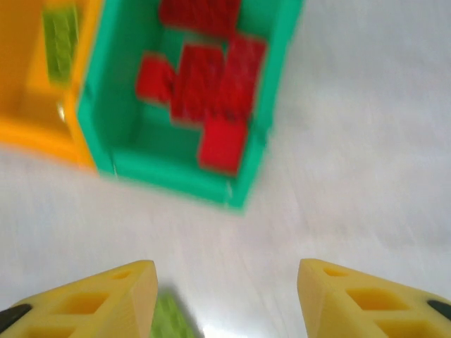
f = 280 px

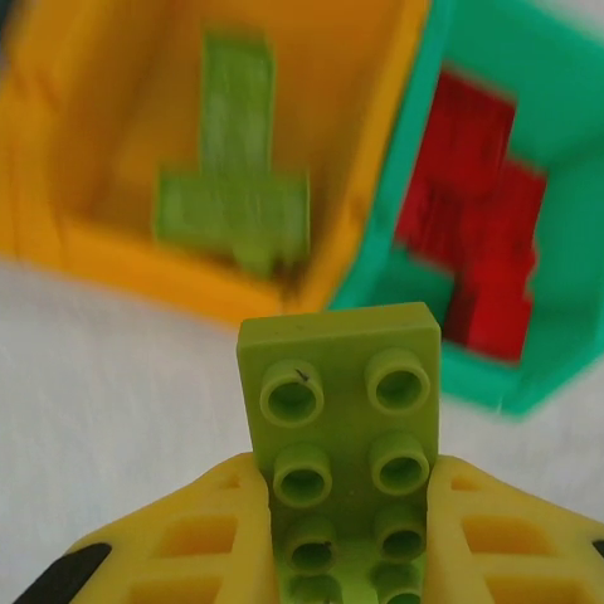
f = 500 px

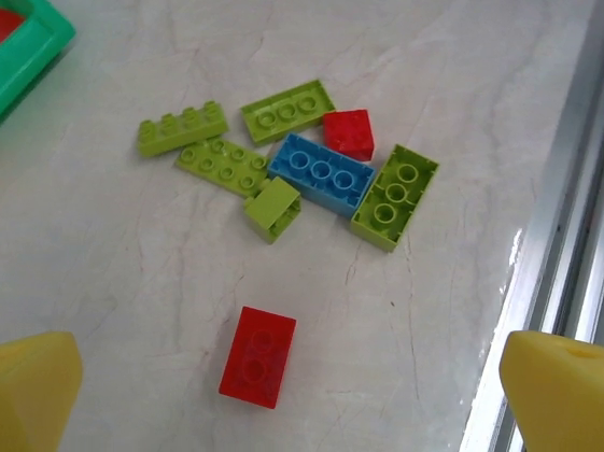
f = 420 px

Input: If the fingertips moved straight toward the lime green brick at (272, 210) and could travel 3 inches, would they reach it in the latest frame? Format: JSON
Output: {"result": false}
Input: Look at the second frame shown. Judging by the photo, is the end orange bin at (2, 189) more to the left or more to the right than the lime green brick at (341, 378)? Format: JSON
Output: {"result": "left"}
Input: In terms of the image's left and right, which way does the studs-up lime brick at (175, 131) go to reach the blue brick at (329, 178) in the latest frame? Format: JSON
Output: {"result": "right"}
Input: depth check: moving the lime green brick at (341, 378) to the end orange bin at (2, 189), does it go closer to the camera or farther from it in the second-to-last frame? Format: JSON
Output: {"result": "farther"}
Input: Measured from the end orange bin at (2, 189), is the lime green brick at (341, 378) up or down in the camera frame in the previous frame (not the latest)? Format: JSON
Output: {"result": "down"}
